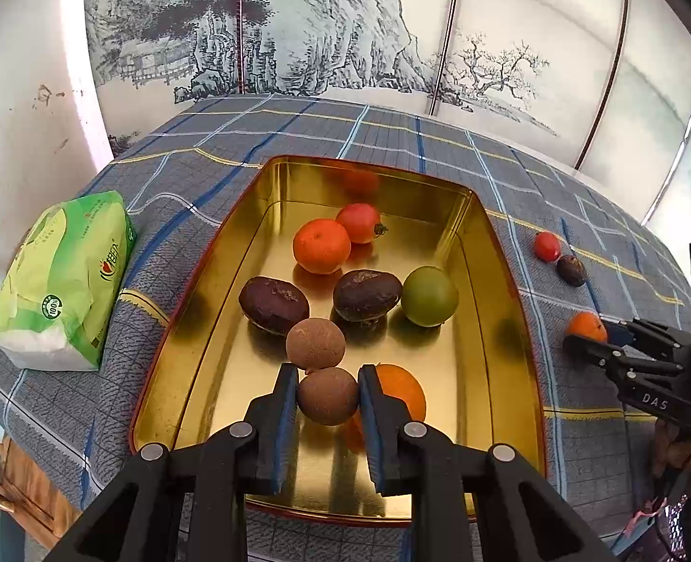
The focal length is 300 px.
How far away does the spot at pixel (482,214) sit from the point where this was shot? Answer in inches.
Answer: 8.4
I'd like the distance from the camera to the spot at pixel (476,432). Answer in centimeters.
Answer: 14.6
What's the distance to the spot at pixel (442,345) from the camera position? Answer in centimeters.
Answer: 18.4
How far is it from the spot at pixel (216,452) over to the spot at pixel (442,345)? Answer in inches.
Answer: 6.1
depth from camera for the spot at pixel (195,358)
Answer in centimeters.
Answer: 14.1
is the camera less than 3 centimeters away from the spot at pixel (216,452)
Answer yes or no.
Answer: no
